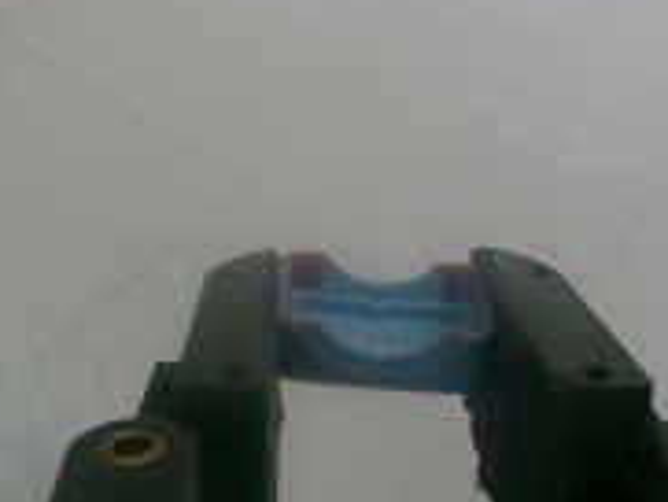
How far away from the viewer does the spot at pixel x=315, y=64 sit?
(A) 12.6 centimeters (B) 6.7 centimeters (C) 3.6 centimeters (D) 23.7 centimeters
(D)

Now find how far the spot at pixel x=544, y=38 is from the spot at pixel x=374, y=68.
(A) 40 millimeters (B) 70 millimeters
(B)

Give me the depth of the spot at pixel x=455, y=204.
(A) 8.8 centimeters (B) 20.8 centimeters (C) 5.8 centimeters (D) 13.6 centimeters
(B)

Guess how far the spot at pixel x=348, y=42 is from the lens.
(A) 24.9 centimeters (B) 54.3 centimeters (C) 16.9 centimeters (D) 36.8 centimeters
(A)

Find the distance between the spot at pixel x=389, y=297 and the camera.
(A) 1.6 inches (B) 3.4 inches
(B)

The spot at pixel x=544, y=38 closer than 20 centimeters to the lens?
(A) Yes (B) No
(B)

